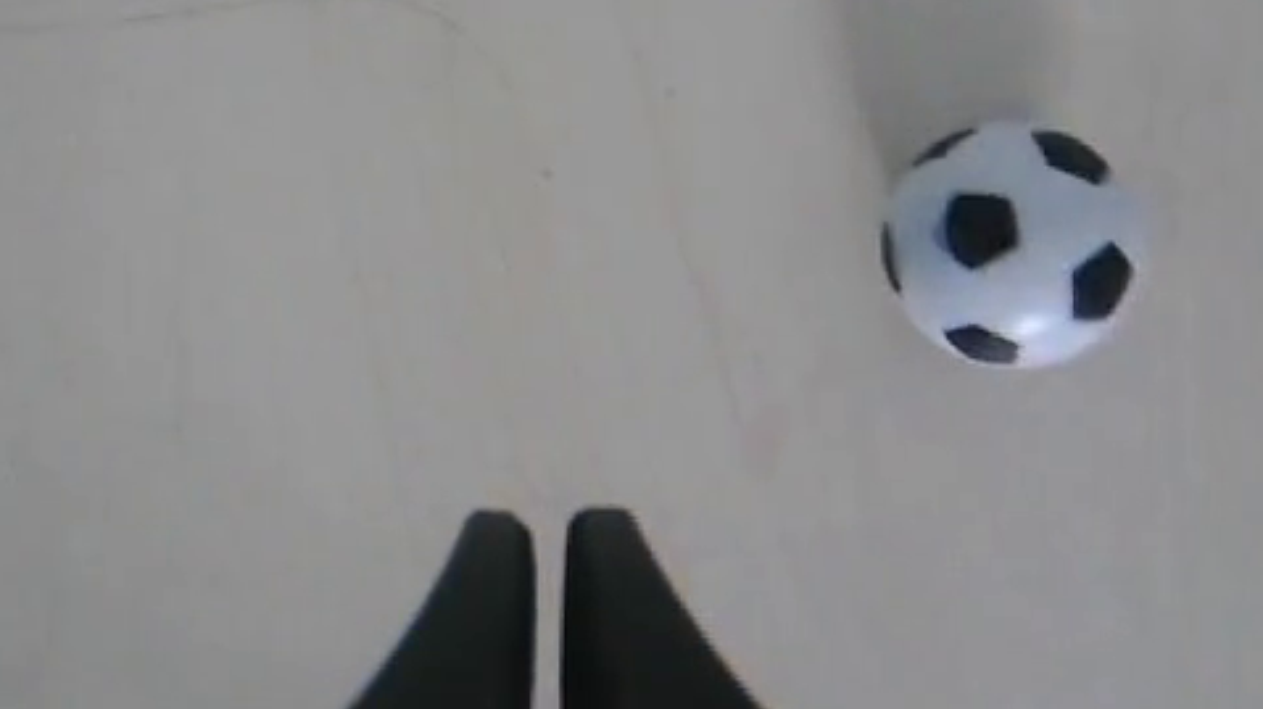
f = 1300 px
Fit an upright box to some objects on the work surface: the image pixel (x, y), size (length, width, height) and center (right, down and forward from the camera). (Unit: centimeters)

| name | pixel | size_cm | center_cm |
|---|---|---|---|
| black and white soccer ball | [1005, 243] | [3.3, 3.0, 3.3] | [5.2, -1.7, 19.2] |

